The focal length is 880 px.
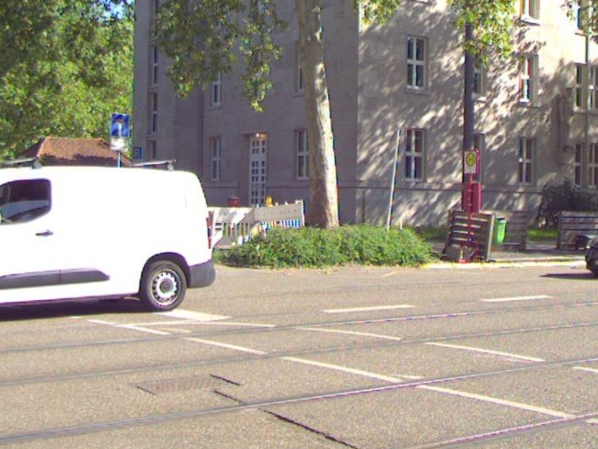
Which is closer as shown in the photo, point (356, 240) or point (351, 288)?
point (351, 288)

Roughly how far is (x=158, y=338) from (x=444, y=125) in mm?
28184

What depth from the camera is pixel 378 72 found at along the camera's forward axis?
3364 cm

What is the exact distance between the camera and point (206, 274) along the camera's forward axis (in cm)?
1173

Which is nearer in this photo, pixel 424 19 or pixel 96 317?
pixel 96 317

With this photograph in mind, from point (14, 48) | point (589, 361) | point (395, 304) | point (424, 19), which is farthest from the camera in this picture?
point (424, 19)

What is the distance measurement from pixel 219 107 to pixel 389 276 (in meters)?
26.0

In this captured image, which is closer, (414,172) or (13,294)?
(13,294)

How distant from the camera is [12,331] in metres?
9.20

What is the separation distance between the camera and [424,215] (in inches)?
1385

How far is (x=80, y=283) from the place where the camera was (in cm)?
1069

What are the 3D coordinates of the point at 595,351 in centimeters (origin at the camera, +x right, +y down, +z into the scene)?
(289, 118, 870)

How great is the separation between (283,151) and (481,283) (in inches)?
877

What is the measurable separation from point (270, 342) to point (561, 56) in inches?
1350

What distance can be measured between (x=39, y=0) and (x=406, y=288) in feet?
37.0

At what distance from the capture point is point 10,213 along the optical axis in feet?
33.0

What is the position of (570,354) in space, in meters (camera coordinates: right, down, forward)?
(2.60, 1.19, 8.57)

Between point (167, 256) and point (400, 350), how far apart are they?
13.5 feet

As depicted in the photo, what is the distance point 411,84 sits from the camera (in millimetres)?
34496

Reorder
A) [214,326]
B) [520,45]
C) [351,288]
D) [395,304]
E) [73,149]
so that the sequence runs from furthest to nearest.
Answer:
1. [73,149]
2. [520,45]
3. [351,288]
4. [395,304]
5. [214,326]

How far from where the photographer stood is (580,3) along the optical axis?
34.6 metres

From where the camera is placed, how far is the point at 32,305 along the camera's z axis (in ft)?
37.8

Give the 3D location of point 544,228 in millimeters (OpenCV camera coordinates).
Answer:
(8863, 130, 31986)
